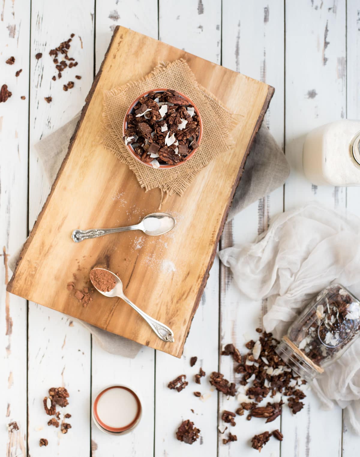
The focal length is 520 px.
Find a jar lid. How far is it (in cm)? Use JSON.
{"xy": [116, 410], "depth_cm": 75.3}
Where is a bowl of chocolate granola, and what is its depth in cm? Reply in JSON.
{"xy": [162, 129], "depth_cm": 62.3}
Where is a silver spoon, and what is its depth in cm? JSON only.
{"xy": [145, 225], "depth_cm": 68.6}
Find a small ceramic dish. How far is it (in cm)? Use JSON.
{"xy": [130, 145], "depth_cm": 64.2}
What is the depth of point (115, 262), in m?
0.694
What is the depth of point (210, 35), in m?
0.769
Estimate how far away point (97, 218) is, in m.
0.690
